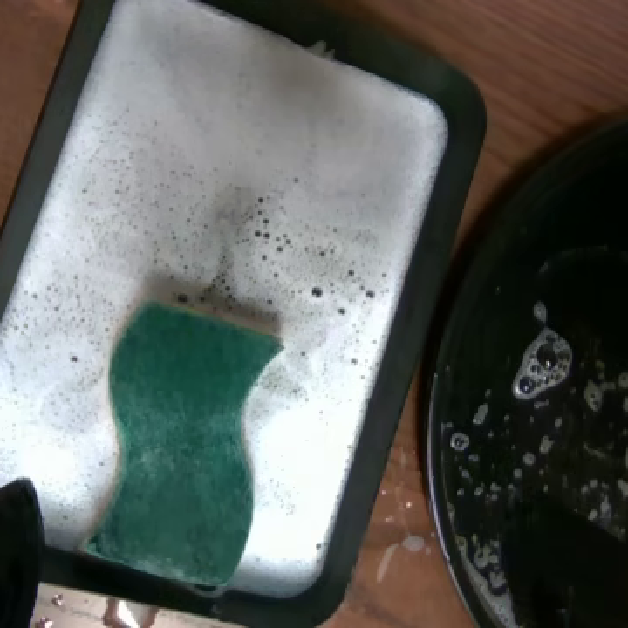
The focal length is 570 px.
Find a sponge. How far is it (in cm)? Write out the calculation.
Position in the image: (185, 435)
Endpoints: (157, 573), (203, 314)
Size in pixels = √((203 - 157)² + (573 - 314)²) = 263 px
Real size ≈ 11.6 cm
Distance from the camera = focal length · real size / size in pixels = 570 · 11.6 / 263 = 25.1 cm
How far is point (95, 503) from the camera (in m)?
0.26
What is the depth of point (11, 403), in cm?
25.1
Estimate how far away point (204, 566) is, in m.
0.25
